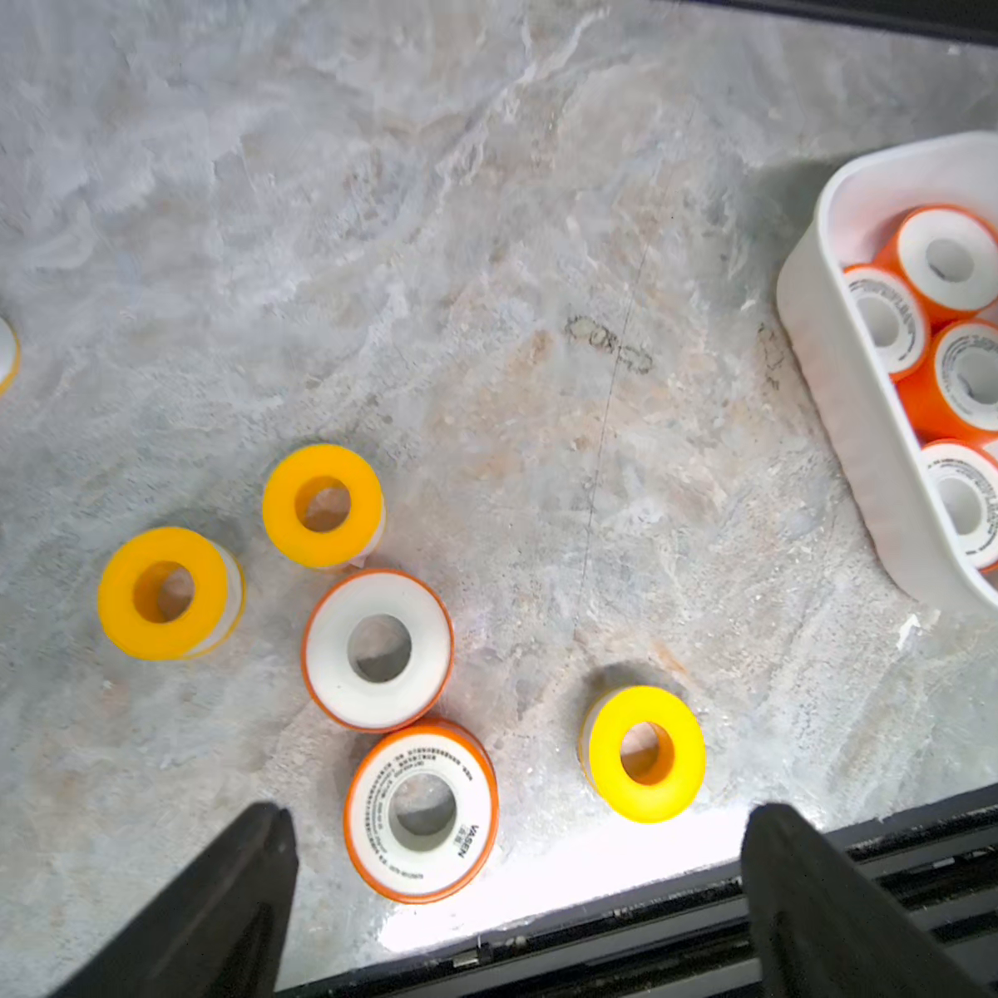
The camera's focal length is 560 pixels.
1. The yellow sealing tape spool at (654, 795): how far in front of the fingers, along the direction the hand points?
0.120 m from the fingertips.
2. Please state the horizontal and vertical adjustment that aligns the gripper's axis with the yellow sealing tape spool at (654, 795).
To center the yellow sealing tape spool at (654, 795) on the tool axis, the gripper moves 0.066 m to the right and 0.152 m down.
